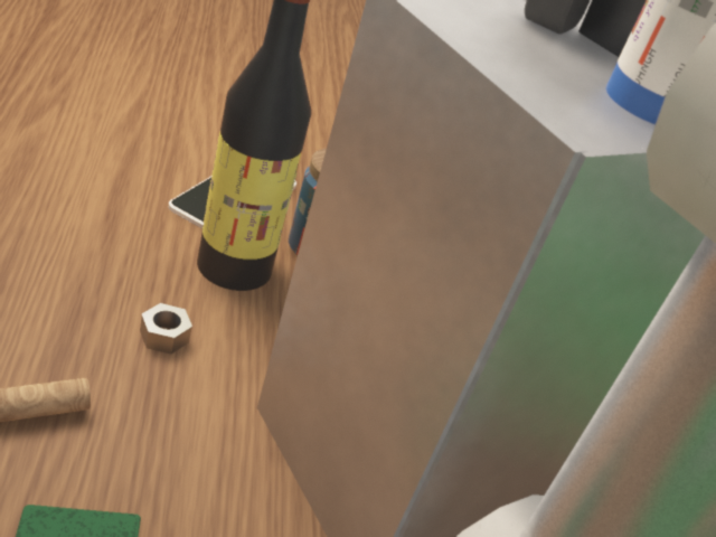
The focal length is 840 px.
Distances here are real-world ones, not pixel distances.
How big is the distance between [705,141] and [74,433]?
1.701 ft

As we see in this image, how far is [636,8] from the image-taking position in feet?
1.562

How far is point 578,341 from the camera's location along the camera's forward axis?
1.585ft

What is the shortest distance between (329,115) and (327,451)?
65.1 cm

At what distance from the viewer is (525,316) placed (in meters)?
0.434

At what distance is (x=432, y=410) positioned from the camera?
0.487m

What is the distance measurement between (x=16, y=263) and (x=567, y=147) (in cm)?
56.8

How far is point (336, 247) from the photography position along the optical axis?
559 mm

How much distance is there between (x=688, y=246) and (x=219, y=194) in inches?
16.88

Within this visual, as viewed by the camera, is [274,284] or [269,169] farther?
[274,284]

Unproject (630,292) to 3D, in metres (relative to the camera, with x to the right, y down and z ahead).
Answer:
(0.155, 0.014, 0.475)

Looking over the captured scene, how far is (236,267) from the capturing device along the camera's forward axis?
798 mm

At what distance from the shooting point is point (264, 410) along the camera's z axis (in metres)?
0.690

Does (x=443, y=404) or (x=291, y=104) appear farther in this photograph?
(x=291, y=104)

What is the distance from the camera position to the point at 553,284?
42.8 centimetres

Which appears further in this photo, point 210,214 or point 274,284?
point 274,284

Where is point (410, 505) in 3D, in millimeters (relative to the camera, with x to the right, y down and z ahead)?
(33, 148, 523)
